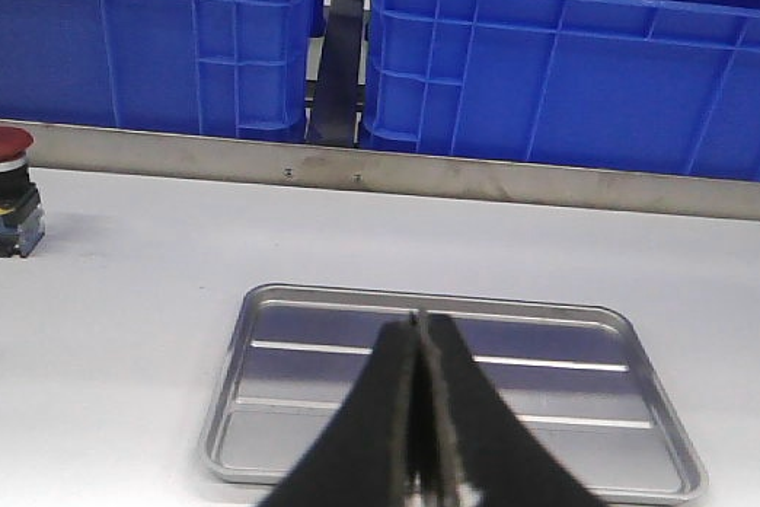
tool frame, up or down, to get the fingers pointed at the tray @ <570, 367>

down

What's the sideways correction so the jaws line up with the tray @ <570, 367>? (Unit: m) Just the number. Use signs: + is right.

+0.090

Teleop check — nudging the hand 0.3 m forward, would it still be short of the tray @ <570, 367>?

No

